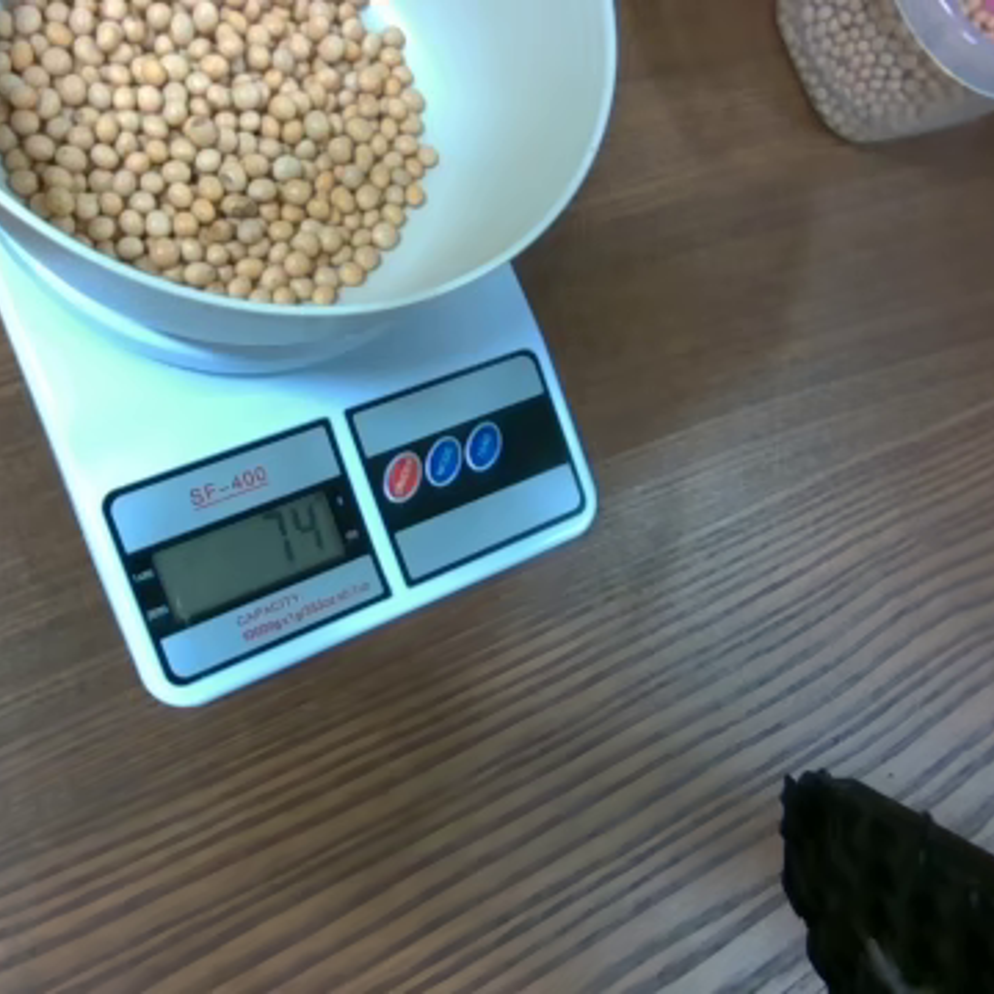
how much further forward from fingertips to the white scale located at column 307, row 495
6.3 in

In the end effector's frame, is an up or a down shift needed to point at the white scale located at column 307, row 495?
Down

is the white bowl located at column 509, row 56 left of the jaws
Nope

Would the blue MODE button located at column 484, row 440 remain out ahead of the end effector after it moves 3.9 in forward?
Yep

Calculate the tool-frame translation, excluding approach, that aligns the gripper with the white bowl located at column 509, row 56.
1.3 in to the right; 2.9 in up

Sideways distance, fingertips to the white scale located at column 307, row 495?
0.9 in to the left

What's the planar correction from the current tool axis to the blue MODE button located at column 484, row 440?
1.1 in to the right; 1.3 in down

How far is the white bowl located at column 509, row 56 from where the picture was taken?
9.5 in

